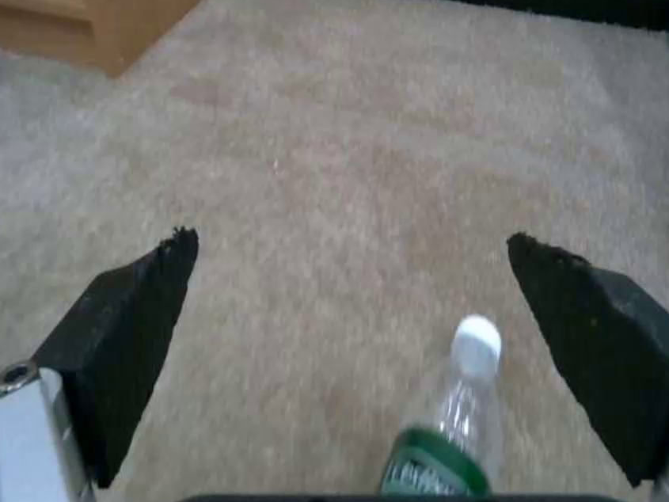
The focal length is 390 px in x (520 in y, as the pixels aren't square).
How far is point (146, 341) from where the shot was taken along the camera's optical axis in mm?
91

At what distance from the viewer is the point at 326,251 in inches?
14.45

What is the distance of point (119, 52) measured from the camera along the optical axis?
1.739 feet

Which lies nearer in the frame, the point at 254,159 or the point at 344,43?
the point at 254,159

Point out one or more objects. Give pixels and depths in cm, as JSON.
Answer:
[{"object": "bottle", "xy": [450, 426], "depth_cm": 21.8}]

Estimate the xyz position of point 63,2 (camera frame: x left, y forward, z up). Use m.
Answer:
(0.351, 0.485, 0.242)

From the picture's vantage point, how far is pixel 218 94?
1.698 ft

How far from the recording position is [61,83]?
51.8cm

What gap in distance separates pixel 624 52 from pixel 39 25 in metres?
0.895

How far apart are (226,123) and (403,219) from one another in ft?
0.800

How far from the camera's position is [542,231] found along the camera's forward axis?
0.396 m

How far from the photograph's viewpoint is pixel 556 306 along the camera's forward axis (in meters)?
0.102

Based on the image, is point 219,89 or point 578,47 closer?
point 219,89

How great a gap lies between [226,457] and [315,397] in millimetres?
69

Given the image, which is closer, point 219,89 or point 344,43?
point 219,89

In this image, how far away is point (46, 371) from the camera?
0.067 m

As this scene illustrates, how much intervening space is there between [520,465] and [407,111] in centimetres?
35.2

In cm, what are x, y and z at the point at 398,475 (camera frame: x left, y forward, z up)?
(-3.3, 20.1, -8.7)
